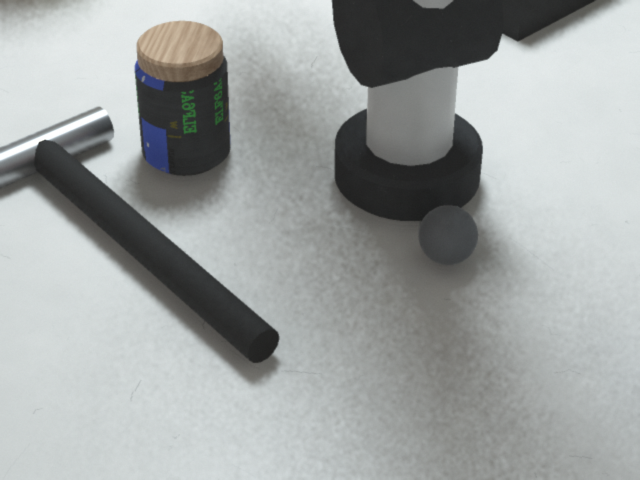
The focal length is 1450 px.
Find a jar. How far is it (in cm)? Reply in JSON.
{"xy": [182, 97], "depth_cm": 99.9}
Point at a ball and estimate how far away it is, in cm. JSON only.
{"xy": [448, 235], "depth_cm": 94.8}
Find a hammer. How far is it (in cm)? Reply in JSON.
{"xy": [132, 227], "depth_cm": 96.5}
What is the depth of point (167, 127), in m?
1.017
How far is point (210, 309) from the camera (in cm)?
90.9
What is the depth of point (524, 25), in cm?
118.8
